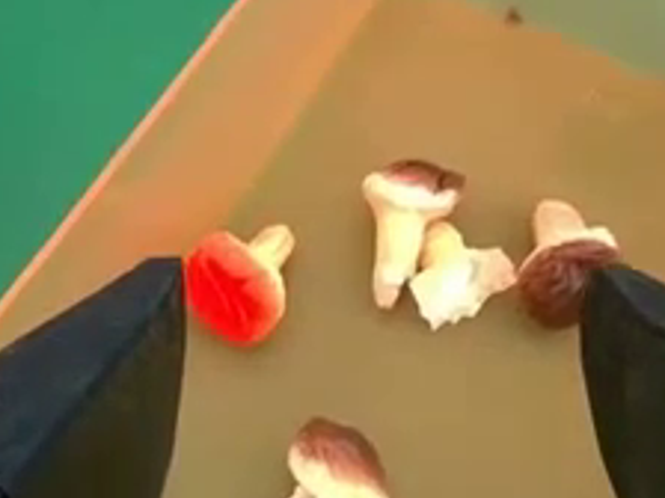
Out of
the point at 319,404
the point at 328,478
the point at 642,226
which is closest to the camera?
the point at 328,478

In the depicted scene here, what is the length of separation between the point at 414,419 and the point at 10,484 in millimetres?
190

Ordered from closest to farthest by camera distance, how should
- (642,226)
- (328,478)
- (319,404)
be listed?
(328,478)
(319,404)
(642,226)

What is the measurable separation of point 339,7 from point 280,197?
0.06m

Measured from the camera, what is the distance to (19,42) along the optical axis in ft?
0.98

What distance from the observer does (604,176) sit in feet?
0.94

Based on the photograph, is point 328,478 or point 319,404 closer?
point 328,478

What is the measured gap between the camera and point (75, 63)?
0.975 ft

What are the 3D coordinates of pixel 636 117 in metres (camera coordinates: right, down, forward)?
(0.093, -0.041, 0.297)

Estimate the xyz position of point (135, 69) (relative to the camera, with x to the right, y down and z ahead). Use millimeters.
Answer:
(-63, -57, 298)

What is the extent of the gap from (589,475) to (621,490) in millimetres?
153

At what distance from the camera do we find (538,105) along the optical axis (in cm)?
29.8

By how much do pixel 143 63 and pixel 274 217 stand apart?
0.07 metres

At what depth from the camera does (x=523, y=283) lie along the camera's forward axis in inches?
9.96

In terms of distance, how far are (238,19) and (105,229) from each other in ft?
0.19

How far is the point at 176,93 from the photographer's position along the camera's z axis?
0.20m

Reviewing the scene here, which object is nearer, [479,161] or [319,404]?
[319,404]

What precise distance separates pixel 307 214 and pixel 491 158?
0.06m

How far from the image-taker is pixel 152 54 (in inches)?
11.85

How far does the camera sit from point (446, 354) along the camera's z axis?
0.26 m

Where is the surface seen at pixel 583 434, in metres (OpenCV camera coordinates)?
(0.062, 0.046, 0.249)

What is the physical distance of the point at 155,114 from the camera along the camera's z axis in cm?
19.7

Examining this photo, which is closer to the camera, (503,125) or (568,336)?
(568,336)
